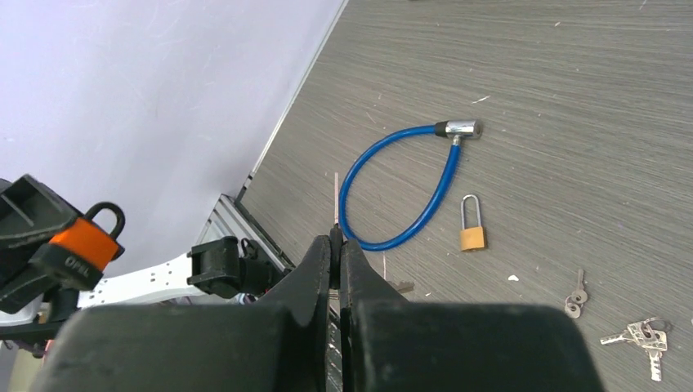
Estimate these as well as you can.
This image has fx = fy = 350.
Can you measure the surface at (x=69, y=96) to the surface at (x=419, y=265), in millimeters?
about 678 millimeters

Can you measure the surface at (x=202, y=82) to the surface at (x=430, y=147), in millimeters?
about 524 millimeters

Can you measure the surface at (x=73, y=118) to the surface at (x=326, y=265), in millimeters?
about 756 millimeters

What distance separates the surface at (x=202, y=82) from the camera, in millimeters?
about 758 millimeters

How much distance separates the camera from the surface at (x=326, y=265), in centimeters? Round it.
about 11 centimeters

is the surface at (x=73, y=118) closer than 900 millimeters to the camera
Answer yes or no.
yes

